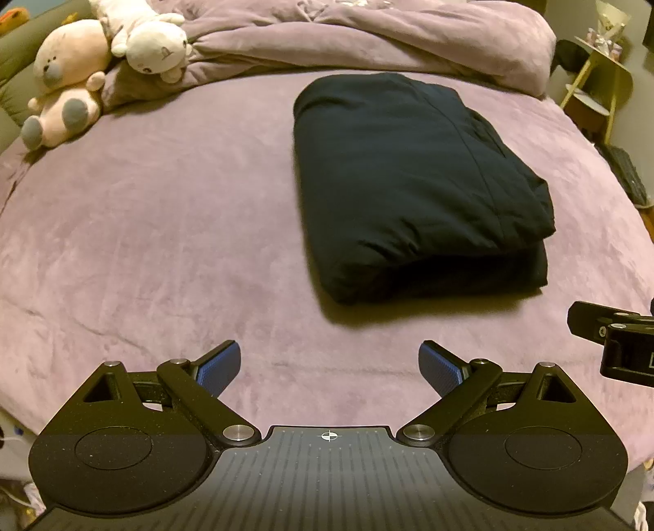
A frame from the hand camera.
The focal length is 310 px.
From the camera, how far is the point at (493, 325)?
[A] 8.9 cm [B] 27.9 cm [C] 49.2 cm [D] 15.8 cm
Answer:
B
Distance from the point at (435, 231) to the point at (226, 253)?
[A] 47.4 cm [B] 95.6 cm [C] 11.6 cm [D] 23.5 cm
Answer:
D
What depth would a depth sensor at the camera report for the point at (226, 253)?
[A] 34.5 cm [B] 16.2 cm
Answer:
A
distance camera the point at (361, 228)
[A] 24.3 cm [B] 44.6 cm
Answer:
A
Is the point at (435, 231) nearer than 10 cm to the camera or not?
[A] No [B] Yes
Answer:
A
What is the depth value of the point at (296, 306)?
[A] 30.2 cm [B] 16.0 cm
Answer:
A
